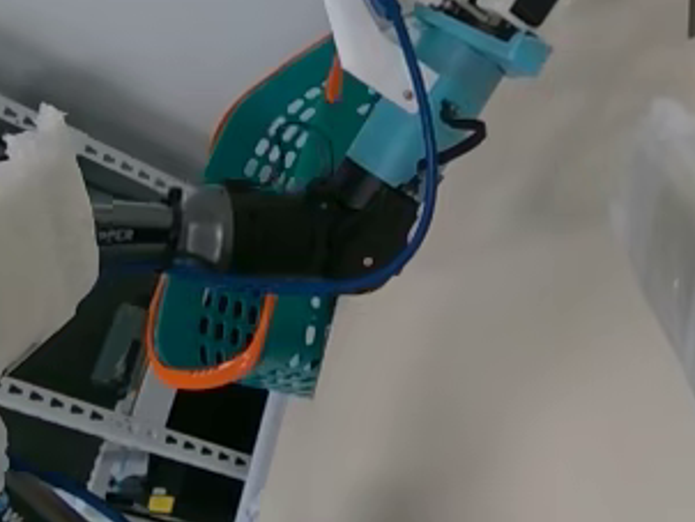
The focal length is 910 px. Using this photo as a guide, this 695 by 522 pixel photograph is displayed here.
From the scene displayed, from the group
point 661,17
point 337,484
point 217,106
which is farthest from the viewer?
point 217,106

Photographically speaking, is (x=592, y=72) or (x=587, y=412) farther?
(x=592, y=72)

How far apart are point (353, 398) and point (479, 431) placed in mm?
162

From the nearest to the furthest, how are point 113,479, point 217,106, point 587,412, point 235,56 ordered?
point 587,412 < point 235,56 < point 217,106 < point 113,479

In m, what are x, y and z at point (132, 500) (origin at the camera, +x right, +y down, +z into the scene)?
(-0.385, 0.427, 1.699)

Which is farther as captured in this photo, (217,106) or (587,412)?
(217,106)

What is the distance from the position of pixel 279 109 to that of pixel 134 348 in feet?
1.659

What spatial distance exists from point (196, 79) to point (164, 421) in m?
0.514

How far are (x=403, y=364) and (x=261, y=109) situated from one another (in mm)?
497

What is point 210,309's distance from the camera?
3.354 ft

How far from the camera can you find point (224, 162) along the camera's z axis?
3.536 feet

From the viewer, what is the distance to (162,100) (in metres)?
1.434

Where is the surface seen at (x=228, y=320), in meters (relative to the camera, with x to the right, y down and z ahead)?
(-0.129, 0.064, 1.014)

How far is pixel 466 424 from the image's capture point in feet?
1.991

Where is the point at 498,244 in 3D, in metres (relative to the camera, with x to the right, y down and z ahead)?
(0.109, -0.012, 0.649)

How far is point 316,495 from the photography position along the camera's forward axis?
2.382ft

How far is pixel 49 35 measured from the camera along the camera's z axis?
1331 millimetres

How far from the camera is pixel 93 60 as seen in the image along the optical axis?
4.497 feet

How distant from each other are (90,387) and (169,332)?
43.6cm

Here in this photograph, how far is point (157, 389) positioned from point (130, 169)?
1.122ft

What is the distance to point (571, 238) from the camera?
1.924ft

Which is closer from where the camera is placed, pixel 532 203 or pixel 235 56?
pixel 532 203

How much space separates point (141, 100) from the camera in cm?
145.0
